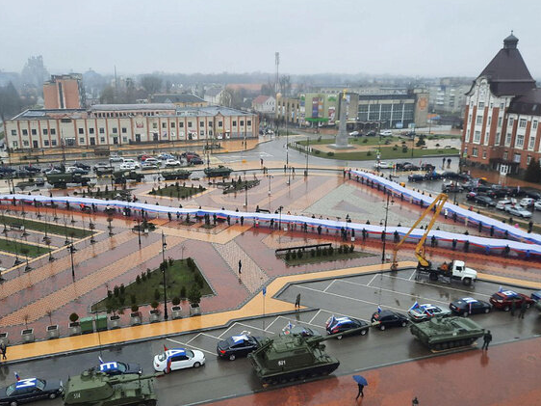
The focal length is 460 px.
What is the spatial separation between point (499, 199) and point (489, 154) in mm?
16882

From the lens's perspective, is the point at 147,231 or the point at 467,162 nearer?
the point at 147,231

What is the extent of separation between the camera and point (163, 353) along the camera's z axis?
74.9ft

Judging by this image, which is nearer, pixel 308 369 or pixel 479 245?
pixel 308 369

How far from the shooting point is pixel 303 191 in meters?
58.0

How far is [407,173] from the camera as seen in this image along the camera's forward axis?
70325 mm

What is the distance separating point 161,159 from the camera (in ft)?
250

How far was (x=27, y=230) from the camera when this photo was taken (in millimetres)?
41592

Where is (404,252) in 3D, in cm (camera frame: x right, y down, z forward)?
(1094, 403, 3816)

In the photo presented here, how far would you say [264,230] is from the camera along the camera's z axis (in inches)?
1675

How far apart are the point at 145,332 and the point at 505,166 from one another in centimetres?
5941

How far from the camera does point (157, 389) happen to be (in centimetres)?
2046

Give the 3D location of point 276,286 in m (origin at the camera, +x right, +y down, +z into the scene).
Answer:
(0.40, 5.65, 30.89)

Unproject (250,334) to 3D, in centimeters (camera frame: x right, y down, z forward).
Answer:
(-108, 712, 2480)

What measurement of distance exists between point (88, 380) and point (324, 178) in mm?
50411

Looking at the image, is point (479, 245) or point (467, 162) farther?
point (467, 162)

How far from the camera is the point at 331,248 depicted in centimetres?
3704

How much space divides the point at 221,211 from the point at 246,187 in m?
13.4

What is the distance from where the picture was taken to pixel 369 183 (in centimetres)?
6148

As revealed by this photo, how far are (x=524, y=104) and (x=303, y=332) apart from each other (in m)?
57.9

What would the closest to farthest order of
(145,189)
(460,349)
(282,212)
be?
(460,349) < (282,212) < (145,189)

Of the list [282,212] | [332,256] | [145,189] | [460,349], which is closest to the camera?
[460,349]

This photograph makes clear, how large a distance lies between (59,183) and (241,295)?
38.7 metres
